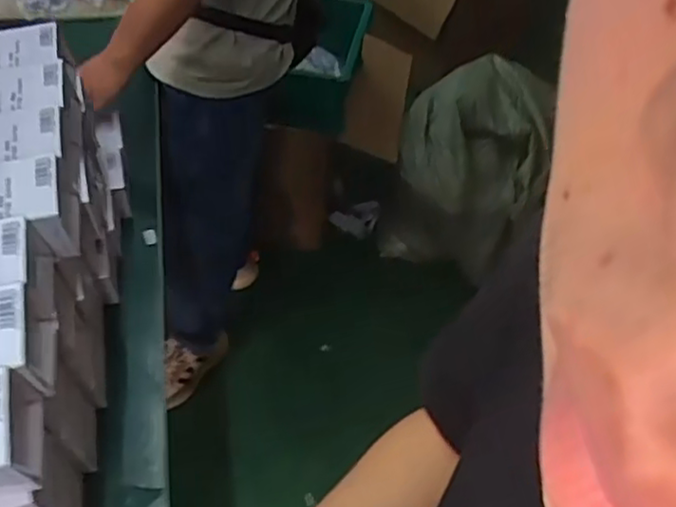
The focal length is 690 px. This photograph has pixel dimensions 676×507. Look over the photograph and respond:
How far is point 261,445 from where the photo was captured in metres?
1.632

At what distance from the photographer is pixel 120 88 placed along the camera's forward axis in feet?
3.307

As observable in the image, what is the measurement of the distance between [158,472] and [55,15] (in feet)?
2.710

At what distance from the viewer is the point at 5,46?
27.25 inches

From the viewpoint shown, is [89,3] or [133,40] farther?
[89,3]

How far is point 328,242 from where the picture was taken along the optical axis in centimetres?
192.9

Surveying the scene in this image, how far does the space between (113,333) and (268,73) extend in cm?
57.0

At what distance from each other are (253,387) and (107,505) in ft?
2.999

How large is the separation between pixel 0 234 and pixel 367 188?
1.498 meters

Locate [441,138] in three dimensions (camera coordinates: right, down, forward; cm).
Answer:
(24.4, -27.0, 162.0)

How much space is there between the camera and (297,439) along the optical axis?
5.474 feet

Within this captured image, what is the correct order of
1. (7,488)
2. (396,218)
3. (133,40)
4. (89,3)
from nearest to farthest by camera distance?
(7,488) < (133,40) < (89,3) < (396,218)

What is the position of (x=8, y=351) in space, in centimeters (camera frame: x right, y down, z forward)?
(-23.6, 7.0, 49.3)

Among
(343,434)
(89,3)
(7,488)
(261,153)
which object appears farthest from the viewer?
(343,434)

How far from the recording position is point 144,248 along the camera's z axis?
930 mm

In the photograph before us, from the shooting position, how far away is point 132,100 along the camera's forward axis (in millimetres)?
1103

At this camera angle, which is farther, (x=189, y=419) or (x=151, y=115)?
(x=189, y=419)

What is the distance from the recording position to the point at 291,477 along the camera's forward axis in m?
1.642

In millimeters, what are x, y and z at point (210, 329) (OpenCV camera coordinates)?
(-294, 176, 1590)

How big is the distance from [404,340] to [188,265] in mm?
587

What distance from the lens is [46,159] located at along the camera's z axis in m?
0.603

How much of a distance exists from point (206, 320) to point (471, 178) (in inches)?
29.27
